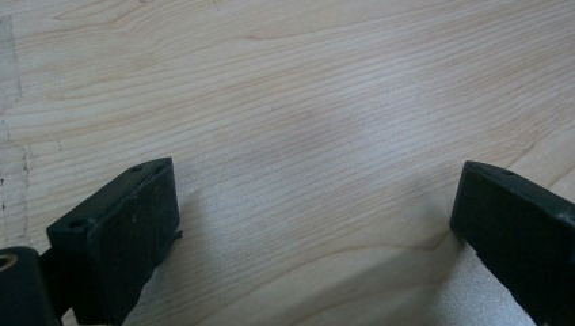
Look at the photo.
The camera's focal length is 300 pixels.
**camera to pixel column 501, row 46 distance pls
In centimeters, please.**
It's about 13.3cm away.

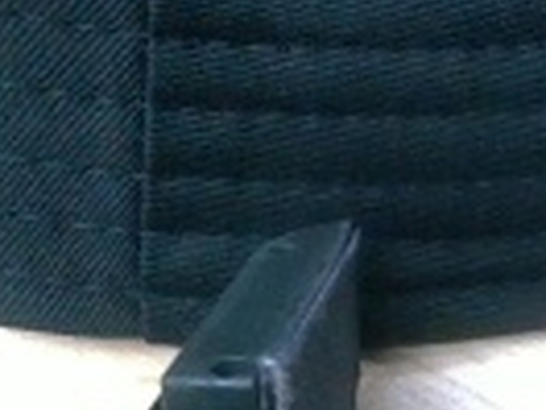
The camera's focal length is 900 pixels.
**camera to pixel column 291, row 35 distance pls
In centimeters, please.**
It's about 11.0cm away.

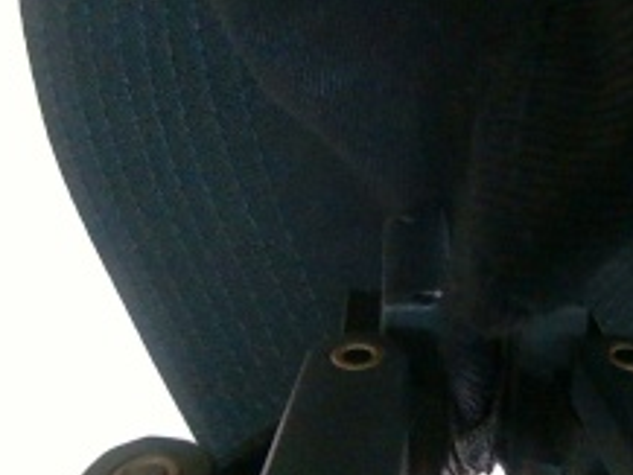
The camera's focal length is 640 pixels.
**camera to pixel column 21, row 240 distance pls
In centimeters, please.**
It's about 17.7cm away.

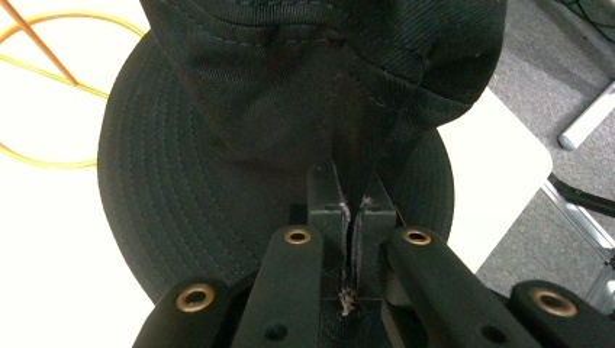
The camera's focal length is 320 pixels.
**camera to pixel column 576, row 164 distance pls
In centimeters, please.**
It's about 122.6cm away.

